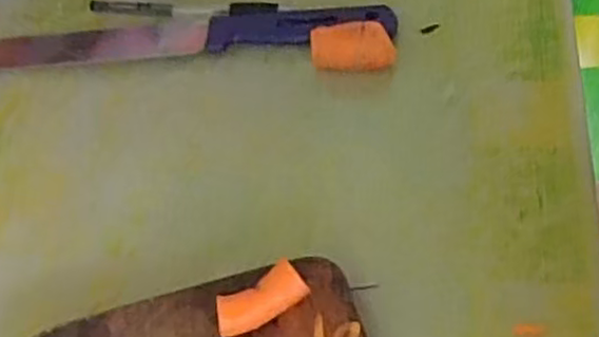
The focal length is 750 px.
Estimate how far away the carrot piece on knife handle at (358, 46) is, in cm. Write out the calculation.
Endpoints: (309, 49), (395, 46)
Actual size ≈ 4.8 cm
Apparent size = sqrt((395 - 309)^2 + (49 - 46)^2) = 86 px
Depth = focal length * actual size / apparent size = 750 * 4.8 / 86 = 41.9 cm
